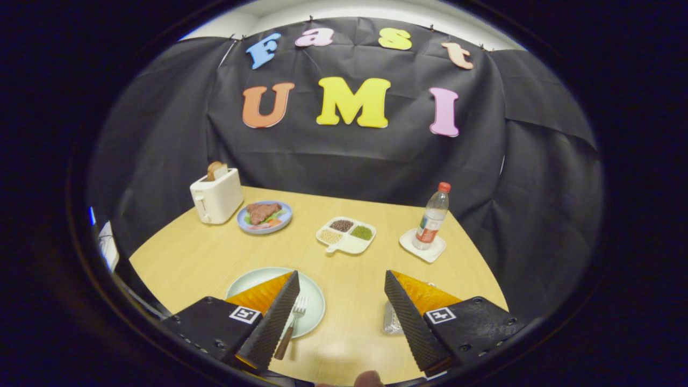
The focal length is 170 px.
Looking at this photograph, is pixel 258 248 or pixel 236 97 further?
pixel 236 97

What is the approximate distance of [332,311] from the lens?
0.267 m

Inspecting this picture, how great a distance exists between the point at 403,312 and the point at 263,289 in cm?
9.9

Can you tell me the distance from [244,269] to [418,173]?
86.1cm

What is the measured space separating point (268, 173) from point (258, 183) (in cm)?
10.2

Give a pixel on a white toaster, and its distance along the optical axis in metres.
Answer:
(216, 201), 0.450 metres

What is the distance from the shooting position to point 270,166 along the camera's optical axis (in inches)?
34.21

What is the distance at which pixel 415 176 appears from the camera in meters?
0.838

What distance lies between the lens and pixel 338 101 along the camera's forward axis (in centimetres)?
71.8

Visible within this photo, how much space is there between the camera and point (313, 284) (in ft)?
0.997

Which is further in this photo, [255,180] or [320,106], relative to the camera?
[255,180]

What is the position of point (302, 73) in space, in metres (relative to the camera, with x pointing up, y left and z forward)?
(0.740, 0.244, 0.648)

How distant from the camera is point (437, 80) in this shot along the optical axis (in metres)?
0.603

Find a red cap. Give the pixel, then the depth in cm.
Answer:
(444, 188), 40.4 cm

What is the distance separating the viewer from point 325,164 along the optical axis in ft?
2.801

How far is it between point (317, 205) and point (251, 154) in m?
0.542

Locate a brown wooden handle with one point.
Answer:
(285,342)

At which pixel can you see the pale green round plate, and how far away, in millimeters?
[314, 306], 261 millimeters

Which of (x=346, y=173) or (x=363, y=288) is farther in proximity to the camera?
(x=346, y=173)

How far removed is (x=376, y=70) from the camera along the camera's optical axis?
62.6 centimetres

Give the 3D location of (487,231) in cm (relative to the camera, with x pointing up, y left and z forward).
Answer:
(-23.2, -82.7, 76.3)
